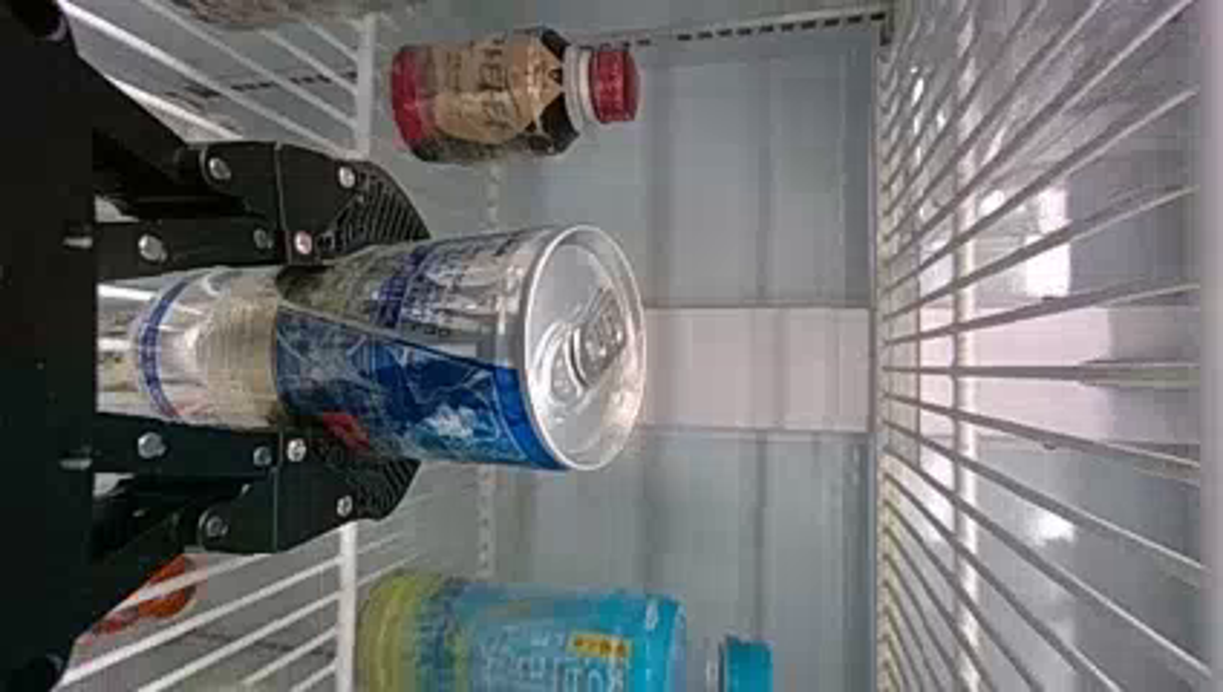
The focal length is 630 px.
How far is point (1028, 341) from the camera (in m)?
0.384
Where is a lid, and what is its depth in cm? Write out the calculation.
Position in the image: (612, 64)
Edges: (614, 50), (614, 119)
Size in the image = 119 − 50 = 69 px
Real size ≈ 3.4 cm
Depth = focal length × real size ÷ size in the image = 630 × 3.4 ÷ 69 = 31.0 cm
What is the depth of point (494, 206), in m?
0.488
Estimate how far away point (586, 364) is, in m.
0.141
